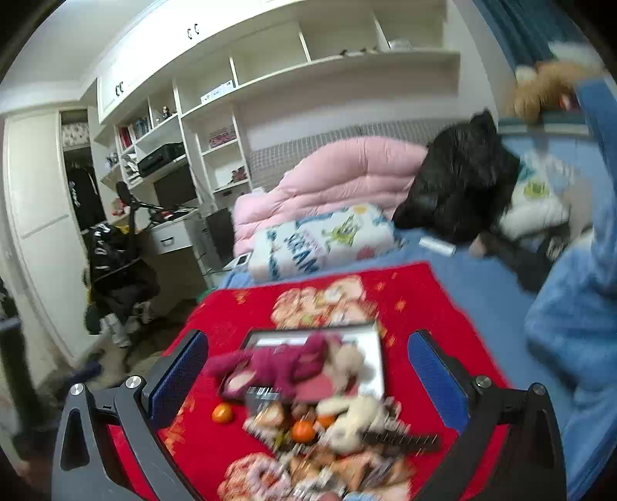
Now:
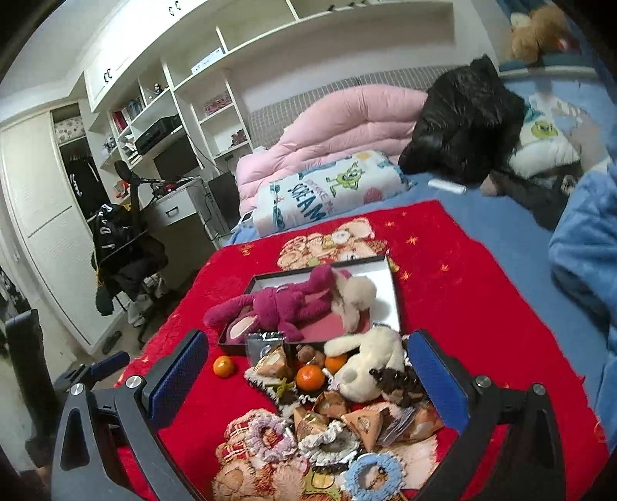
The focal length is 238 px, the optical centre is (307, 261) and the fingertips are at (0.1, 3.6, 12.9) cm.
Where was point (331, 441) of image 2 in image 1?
[323, 485]
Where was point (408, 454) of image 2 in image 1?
[387, 494]
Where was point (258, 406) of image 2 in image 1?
[257, 450]
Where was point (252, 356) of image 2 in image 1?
[251, 409]
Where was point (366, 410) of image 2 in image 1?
[352, 460]
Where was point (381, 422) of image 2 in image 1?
[365, 470]
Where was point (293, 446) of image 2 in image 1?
[289, 487]
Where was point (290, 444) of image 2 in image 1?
[286, 486]
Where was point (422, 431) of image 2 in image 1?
[398, 476]
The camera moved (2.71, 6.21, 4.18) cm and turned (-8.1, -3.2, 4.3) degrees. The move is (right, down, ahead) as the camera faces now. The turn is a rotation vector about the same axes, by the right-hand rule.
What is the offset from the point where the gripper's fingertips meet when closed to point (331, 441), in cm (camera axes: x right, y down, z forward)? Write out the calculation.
Same point in image 1: (323, 485)
Lens distortion: too large to triangulate
Estimated depth: about 20.8 cm
Right of the camera: about 2.7 cm
Down from the camera: about 20.0 cm
Offset = (right, down, depth) - fingertips = (2.7, 20.0, 20.8) - (0.1, 3.6, 12.9) = (2.6, 16.4, 7.9) cm
Between the fingers? no
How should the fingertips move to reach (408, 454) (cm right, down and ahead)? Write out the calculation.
Same point in image 1: (387, 494)
Lens distortion: too large to triangulate
Estimated depth: about 17.1 cm
Right of the camera: about 10.6 cm
Down from the camera: about 20.3 cm
Offset = (right, down, depth) - fingertips = (10.6, 20.3, 17.1) - (0.1, 3.6, 12.9) = (10.5, 16.7, 4.2) cm
Between the fingers? no
